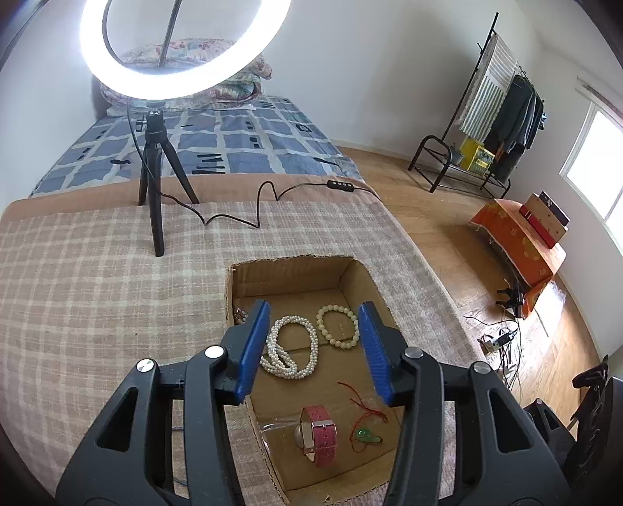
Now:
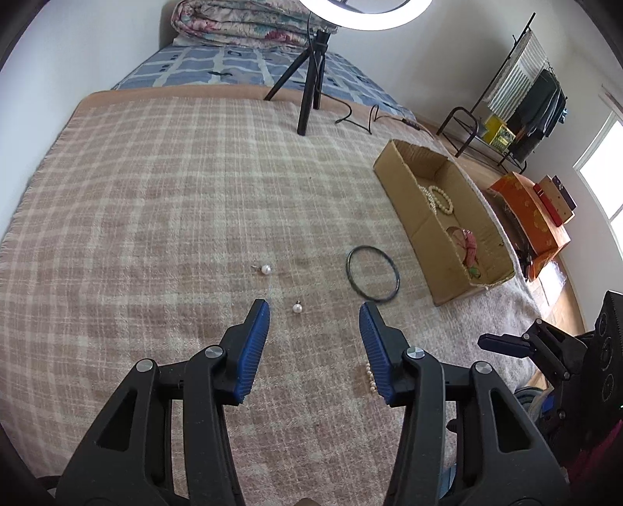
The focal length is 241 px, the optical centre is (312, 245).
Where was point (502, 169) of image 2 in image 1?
[485, 192]
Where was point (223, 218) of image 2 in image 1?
[64, 382]
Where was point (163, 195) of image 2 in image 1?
[33, 350]
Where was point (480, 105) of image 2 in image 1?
[452, 129]
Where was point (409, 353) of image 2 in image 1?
on the gripper
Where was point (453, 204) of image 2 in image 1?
hidden
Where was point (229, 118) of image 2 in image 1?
[91, 243]
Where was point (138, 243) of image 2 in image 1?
out of view
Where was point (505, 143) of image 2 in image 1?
[484, 165]
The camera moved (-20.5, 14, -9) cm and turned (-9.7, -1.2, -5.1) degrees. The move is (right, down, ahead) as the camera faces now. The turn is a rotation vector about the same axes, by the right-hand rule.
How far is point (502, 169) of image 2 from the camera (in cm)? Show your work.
In image 1: (485, 192)
Lens distortion: too large to triangulate
Estimated depth: about 228.5 cm
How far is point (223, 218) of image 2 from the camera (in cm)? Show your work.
In image 1: (64, 382)
Lens distortion: too large to triangulate
Estimated depth: about 24.1 cm
